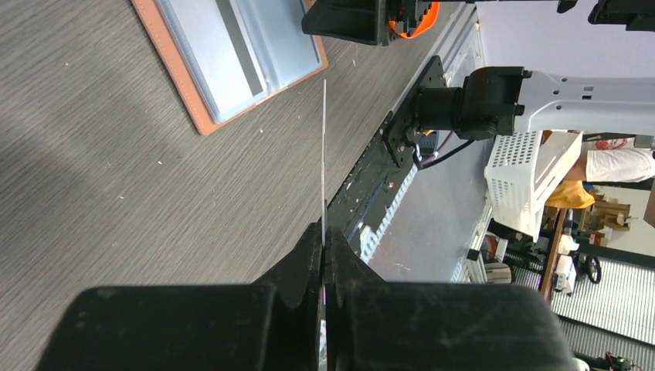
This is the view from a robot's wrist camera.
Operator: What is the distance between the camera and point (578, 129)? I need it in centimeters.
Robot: 38.5 cm.
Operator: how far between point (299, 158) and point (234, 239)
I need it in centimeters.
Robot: 10.7 cm.
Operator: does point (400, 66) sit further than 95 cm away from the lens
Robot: No.
